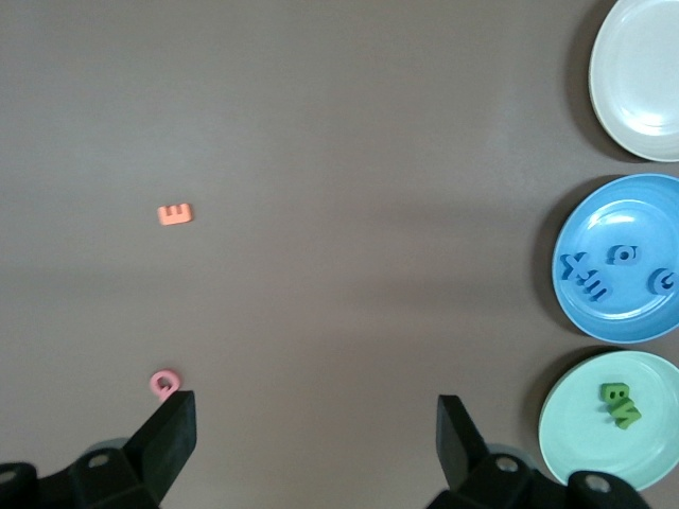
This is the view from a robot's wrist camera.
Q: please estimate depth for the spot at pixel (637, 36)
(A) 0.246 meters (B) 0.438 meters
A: B
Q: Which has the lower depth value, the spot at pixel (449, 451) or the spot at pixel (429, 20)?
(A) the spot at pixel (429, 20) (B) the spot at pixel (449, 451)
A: B
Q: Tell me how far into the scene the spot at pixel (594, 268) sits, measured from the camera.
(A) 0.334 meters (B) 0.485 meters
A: B
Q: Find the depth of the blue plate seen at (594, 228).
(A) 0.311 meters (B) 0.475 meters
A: B
